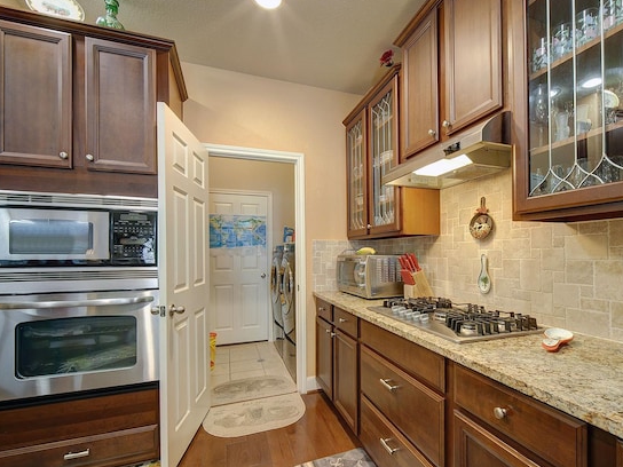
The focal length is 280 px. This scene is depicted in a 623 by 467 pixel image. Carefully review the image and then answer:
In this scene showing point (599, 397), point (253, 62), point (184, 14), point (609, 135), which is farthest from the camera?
point (253, 62)

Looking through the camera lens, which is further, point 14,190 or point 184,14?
point 184,14

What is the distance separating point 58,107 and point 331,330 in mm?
2096

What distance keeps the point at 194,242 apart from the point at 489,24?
1.91 metres

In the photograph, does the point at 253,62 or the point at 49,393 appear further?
the point at 253,62

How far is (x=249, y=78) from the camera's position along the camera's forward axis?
2.44 meters

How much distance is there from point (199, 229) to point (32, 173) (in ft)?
2.90

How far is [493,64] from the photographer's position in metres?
1.16

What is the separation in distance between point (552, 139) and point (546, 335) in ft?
2.35

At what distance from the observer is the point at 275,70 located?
238 centimetres

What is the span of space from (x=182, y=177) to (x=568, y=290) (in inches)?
80.2

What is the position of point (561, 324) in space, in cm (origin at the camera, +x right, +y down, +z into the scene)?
(108, 39, 120)

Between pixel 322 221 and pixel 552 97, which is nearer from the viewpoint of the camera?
pixel 552 97

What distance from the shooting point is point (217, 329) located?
3628mm

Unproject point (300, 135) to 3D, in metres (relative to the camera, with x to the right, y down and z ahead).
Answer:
(-0.09, -0.87, 2.56)

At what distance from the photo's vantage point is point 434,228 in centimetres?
189

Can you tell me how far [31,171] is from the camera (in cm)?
152

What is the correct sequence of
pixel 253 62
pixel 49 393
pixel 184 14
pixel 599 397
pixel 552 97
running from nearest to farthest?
pixel 599 397, pixel 552 97, pixel 49 393, pixel 184 14, pixel 253 62

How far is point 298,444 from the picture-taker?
5.84 feet

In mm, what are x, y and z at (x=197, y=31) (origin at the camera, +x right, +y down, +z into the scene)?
(-765, -1362, 1950)

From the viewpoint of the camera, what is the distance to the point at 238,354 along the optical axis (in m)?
3.34

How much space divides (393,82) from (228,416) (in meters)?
2.59

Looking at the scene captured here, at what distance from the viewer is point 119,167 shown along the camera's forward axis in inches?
63.4
